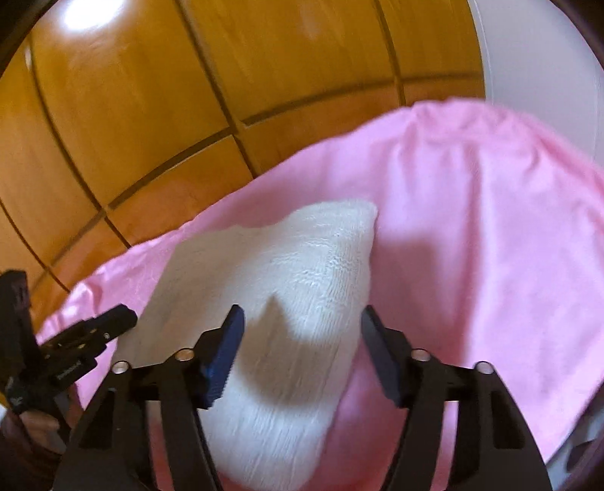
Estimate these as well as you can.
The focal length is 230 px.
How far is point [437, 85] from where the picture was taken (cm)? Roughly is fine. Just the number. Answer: 49
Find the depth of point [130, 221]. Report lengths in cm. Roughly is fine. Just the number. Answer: 48
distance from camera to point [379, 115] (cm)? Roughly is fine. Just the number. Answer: 52
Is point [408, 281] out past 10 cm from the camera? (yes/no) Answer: Yes.
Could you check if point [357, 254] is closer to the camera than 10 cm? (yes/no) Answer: No.
